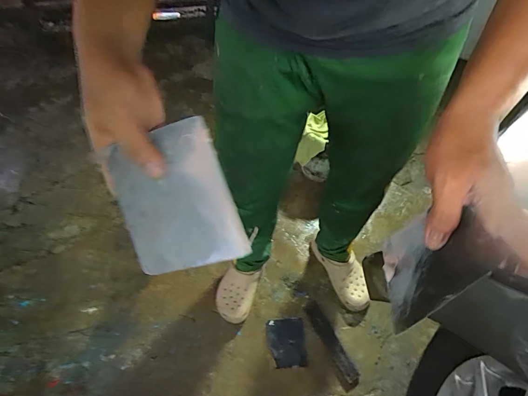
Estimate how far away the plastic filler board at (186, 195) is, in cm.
29.8
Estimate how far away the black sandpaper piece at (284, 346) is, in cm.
98.4
